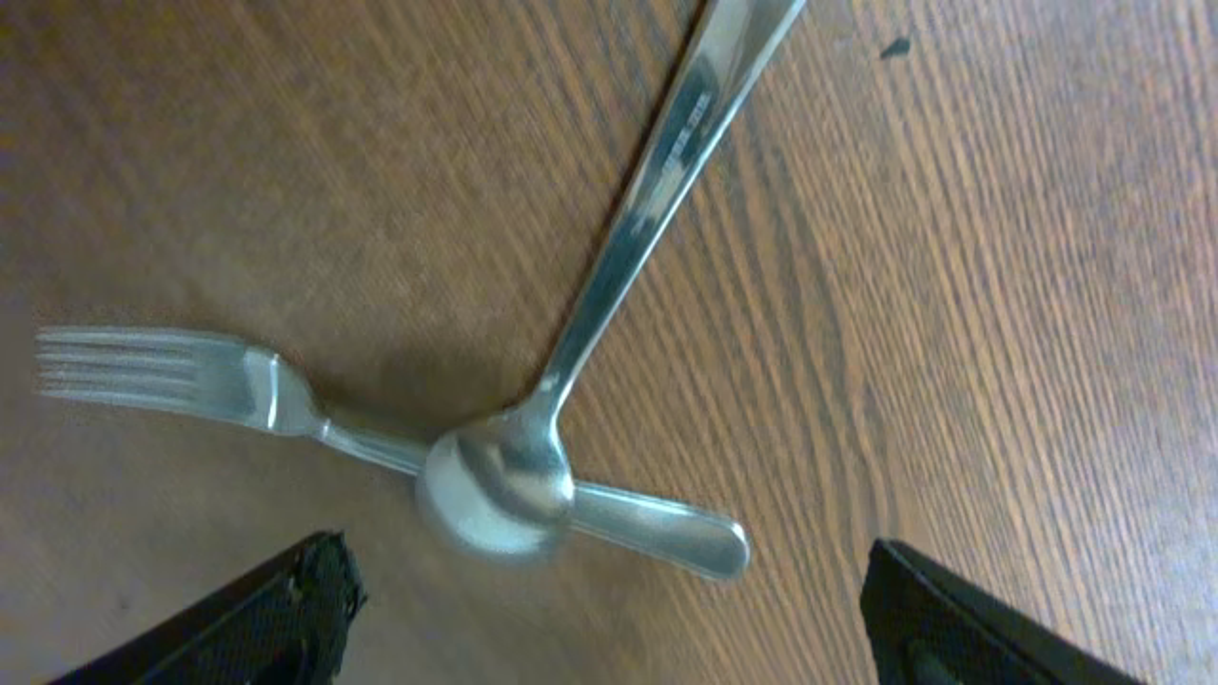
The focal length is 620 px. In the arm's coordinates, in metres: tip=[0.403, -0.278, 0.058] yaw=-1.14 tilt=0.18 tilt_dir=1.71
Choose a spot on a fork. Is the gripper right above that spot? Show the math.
Fork: pixel (162, 370)
Going straight down, the gripper lands at: (649, 385)
Gap right in the picture ≈ -0.142 m
Gap up in the picture ≈ -0.006 m, after correcting for the viewing angle (in raw pixels, the point is above the landing spot)
Picture right, in the arm's axes = (cos(yaw), sin(yaw)) = (cos(-1.14), sin(-1.14)) = (0.418, -0.909)
Picture up, in the arm's axes = (-sin(yaw), cos(yaw)) = (0.909, 0.418)
Move = gap right × picture right + gap up × picture up = -0.142 × (0.418, -0.909) + (-0.006) × (0.909, 0.418) = (-0.065, 0.127) m
New position = tip + move = (0.403, -0.278) + (-0.065, 0.127) = (0.338, -0.151) m
Length of the move = √((-0.065)² + 0.127²) = 0.143 m
Lined up (within 0.02 m)? 0.143 ≥ 0.02, so no
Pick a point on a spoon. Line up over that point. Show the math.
Spoon: pixel (497, 486)
Going straight down, the gripper lands at: (649, 385)
Gap right in the picture ≈ -0.041 m
Gap up in the picture ≈ -0.033 m
Picture right, in the arm's axes = (cos(yaw), sin(yaw)) = (cos(-1.14), sin(-1.14)) = (0.418, -0.909)
Picture up, in the arm's axes = (-sin(yaw), cos(yaw)) = (0.909, 0.418)
Move = gap right × picture right + gap up × picture up = -0.041 × (0.418, -0.909) + (-0.033) × (0.909, 0.418) = (-0.047, 0.023) m
New position = tip + move = (0.403, -0.278) + (-0.047, 0.023) = (0.356, -0.255) m
Length of the move = √((-0.047)² + 0.023²) = 0.052 m
Lined up already (within 0.02 m)? 0.052 ≥ 0.02, so no
